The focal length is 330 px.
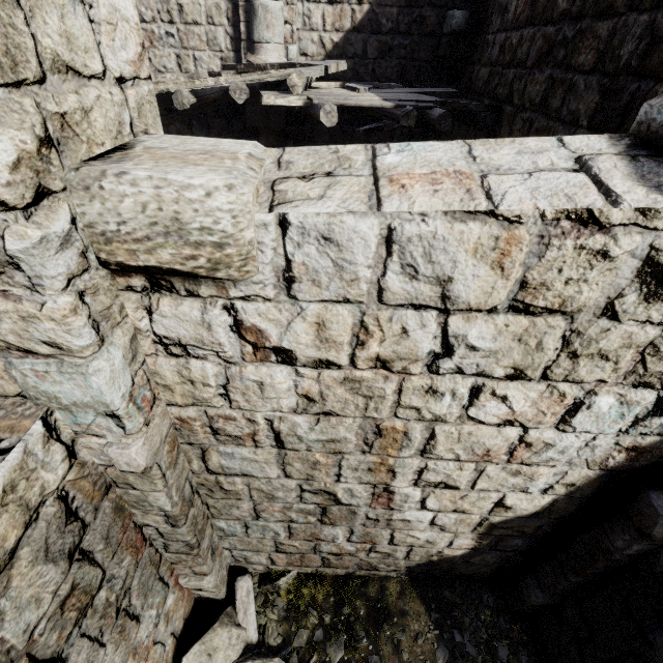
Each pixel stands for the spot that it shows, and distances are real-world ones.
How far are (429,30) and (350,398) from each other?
9.83 m

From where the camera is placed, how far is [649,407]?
212 centimetres

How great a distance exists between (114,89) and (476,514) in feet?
13.5

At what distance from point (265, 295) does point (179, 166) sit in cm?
66

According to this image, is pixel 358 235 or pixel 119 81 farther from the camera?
pixel 119 81

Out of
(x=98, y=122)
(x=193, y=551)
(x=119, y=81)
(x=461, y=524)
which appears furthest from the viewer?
(x=461, y=524)

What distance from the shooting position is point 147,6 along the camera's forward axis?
7836 mm

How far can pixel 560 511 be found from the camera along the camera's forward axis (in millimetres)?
3098

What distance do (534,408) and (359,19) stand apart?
9.77 meters

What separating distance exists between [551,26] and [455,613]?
25.7 ft

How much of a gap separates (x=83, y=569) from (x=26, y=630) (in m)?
0.40

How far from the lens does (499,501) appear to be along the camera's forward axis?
302 centimetres

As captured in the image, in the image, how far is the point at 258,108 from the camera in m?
8.36

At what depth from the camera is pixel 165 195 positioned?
51.4 inches

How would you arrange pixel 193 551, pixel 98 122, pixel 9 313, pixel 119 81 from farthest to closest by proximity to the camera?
pixel 193 551, pixel 119 81, pixel 98 122, pixel 9 313

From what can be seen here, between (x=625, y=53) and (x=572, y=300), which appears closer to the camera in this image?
(x=572, y=300)

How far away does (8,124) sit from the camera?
1061 millimetres

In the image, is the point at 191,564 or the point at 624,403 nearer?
the point at 624,403

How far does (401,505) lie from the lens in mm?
3137

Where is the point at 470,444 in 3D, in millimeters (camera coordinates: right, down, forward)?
(1033, 841, 2457)

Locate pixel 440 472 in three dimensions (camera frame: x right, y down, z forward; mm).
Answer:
(901, 1166, 2732)

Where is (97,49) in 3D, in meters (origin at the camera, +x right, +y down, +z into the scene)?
(-1.02, -1.23, 1.44)

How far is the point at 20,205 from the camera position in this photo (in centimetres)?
112
